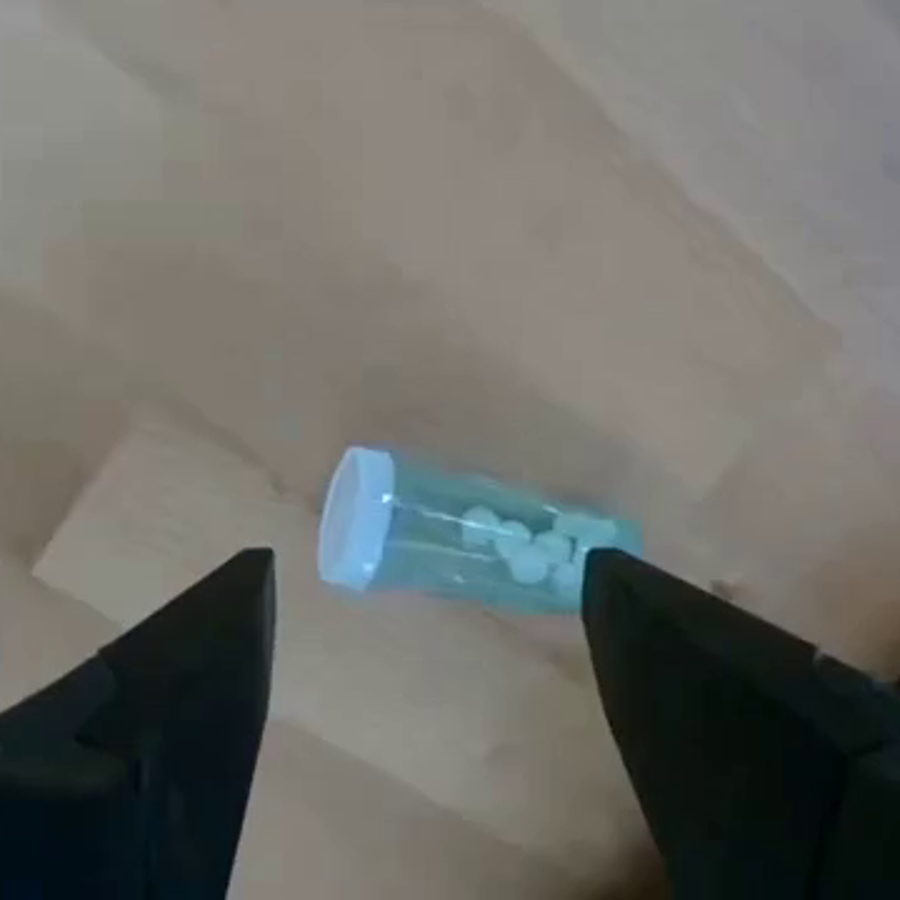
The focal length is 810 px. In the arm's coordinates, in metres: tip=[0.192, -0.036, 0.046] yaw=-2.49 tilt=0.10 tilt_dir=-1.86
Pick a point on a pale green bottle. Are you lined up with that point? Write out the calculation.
Pale green bottle: pixel (466, 538)
Spot straight below the gripper: (397, 450)
Offset right in the picture: about 0.013 m
Offset up in the picture: about -0.016 m
Picture right, in the arm's axes = (cos(yaw), sin(yaw)) = (cos(-2.49), sin(-2.49)) = (-0.795, -0.606)
Picture up, in the arm's axes = (-sin(yaw), cos(yaw)) = (0.606, -0.795)
Move = offset right * picture right + offset up * picture up = 0.013 * (-0.795, -0.606) + (-0.016) * (0.606, -0.795) = (-0.020, 0.005) m
Target = tip + move = (0.192, -0.036) + (-0.020, 0.005) = (0.172, -0.031) m
Distance to move = sqrt((-0.020)^2 + 0.005^2) = 0.021 m
Lined up (within 0.02 m)? 0.021 >= 0.02, so no
